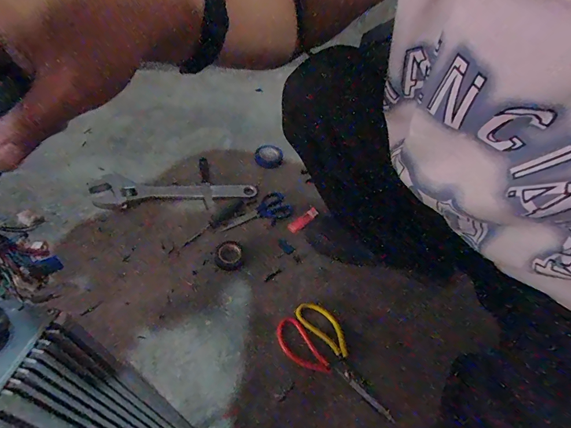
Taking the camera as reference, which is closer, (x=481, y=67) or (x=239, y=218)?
(x=481, y=67)

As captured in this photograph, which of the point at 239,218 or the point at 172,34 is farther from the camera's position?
the point at 239,218

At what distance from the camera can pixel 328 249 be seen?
65.5 centimetres

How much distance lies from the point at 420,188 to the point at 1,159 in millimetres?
274

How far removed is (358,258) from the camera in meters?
0.633

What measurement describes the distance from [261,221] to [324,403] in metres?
0.351

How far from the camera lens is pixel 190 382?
49.6 cm

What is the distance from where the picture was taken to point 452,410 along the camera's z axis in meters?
0.473

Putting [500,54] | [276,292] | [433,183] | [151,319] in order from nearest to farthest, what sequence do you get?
1. [500,54]
2. [433,183]
3. [151,319]
4. [276,292]

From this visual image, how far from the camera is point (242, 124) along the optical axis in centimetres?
87.2

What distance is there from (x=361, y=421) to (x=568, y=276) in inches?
16.02

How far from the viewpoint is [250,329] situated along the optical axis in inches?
21.99

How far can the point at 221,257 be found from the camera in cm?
64.0

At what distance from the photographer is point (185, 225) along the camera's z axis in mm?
671

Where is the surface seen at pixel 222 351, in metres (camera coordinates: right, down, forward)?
(-0.104, 0.224, 0.533)

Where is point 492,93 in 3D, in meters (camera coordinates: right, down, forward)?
(0.107, -0.063, 0.182)

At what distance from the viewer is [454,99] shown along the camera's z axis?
0.665 ft

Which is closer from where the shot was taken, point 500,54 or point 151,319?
point 500,54

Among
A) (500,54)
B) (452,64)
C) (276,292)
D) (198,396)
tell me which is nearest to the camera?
(500,54)

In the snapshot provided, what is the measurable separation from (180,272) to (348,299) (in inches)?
12.25

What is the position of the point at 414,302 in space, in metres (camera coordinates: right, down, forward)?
(0.211, 0.146, 0.569)

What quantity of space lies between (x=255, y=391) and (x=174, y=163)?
528 mm

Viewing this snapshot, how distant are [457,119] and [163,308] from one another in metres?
0.525
